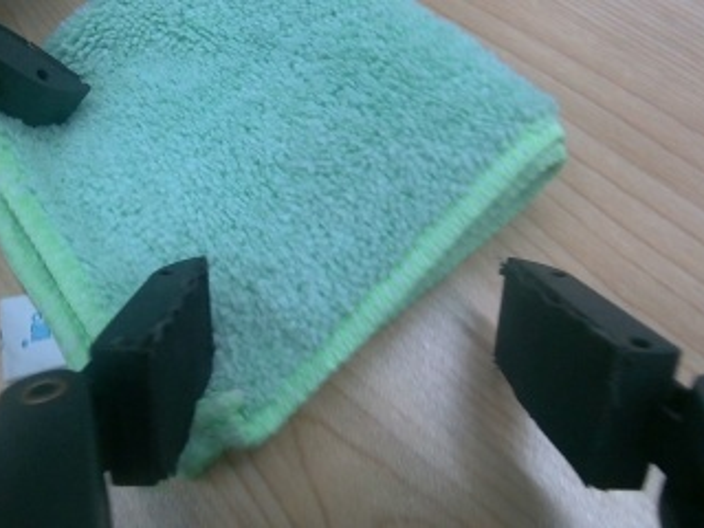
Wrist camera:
Query: the depth at the spot at x=293, y=421? Answer in cm.
Result: Close to 10.5 cm.
Query: Compute the norm of the vector from the spot at x=529, y=232 to the spot at x=401, y=414. Answer in cm.
Result: Just about 5.7 cm.
Query: camera to the spot at x=317, y=51 longer than camera to the spot at x=212, y=392?
Result: yes
